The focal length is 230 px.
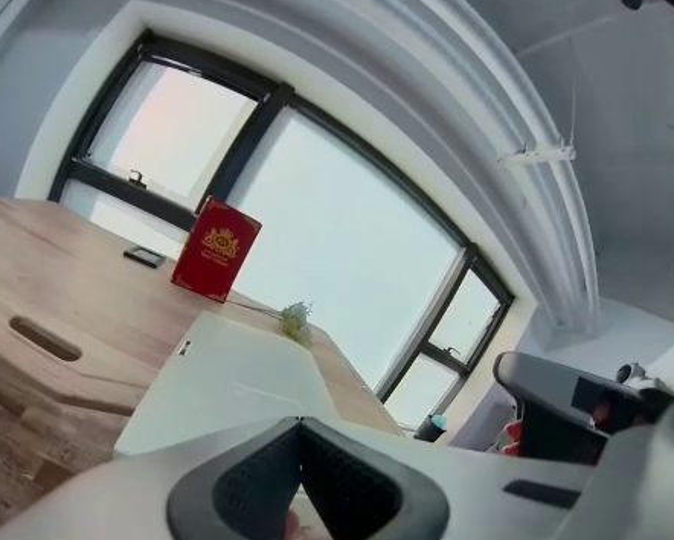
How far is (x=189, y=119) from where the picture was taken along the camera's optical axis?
3.298ft

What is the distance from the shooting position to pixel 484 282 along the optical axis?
1963 mm

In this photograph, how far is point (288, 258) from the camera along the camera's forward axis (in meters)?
1.337

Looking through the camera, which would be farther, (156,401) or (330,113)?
(330,113)

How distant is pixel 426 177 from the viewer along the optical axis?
1384 mm

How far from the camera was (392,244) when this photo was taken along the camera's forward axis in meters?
1.581

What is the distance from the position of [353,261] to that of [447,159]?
81.8 centimetres

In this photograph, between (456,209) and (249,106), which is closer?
(249,106)

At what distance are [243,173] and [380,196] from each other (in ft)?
2.760

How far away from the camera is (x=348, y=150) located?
4.491 feet

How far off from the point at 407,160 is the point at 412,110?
0.931 ft

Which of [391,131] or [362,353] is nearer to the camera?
[391,131]

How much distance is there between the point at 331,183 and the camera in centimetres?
136.2

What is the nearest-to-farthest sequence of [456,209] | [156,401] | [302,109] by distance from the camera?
[156,401], [302,109], [456,209]

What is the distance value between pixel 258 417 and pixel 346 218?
1325 mm

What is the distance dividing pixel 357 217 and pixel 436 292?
897 mm

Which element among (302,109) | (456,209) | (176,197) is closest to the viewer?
(176,197)

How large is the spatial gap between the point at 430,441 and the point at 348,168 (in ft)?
7.724

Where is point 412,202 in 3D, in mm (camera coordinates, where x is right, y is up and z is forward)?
(521, 470, 1588)

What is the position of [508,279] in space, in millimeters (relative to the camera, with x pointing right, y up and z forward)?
(1581, -46, 1945)

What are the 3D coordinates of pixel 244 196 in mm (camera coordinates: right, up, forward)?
(-491, 418, 1191)

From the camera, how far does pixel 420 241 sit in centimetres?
166.3

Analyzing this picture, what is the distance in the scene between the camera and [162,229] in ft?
3.319
